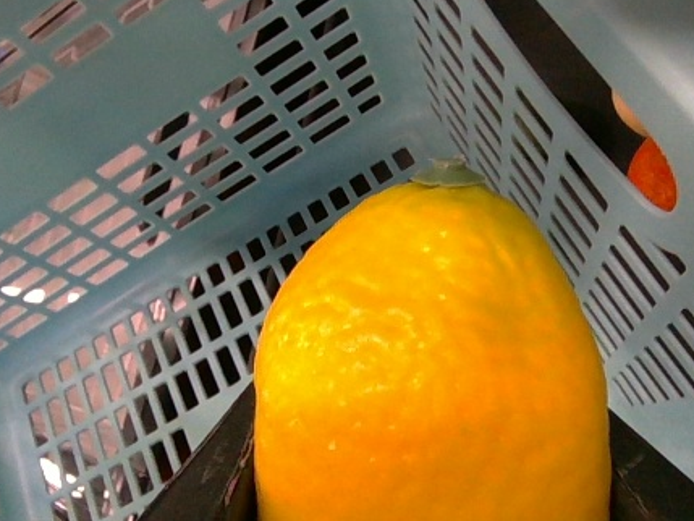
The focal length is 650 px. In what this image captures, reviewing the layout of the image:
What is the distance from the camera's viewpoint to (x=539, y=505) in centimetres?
6.8

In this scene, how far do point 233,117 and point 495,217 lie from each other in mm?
257

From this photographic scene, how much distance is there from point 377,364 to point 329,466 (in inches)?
0.48

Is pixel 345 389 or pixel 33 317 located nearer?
pixel 345 389

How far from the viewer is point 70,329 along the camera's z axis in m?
0.37

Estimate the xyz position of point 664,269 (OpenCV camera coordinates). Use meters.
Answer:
(0.084, 0.002, 0.168)

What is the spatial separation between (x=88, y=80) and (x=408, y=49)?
0.463 feet

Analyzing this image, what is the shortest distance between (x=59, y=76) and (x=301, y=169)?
0.433 feet

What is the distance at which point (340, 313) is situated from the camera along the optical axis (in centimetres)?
7.4

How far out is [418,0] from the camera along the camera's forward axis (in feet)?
0.83

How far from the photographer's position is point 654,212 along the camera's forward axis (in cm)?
15.8

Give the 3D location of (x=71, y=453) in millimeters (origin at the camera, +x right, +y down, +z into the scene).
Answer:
(-154, 108, 361)

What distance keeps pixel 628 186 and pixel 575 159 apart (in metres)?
0.03

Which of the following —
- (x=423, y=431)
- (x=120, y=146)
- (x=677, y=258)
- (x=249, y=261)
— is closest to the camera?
(x=423, y=431)

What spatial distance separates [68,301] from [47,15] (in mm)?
173

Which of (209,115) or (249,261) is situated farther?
(249,261)

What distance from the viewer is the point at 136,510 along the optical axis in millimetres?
332

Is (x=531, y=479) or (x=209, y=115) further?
(x=209, y=115)

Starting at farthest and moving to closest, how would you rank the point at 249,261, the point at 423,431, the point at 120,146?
1. the point at 249,261
2. the point at 120,146
3. the point at 423,431

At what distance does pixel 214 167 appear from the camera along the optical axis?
0.32 metres

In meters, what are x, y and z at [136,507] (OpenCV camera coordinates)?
(-0.108, 0.127, 0.332)

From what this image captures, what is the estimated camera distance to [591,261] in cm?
21.8

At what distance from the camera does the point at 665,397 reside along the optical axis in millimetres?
215
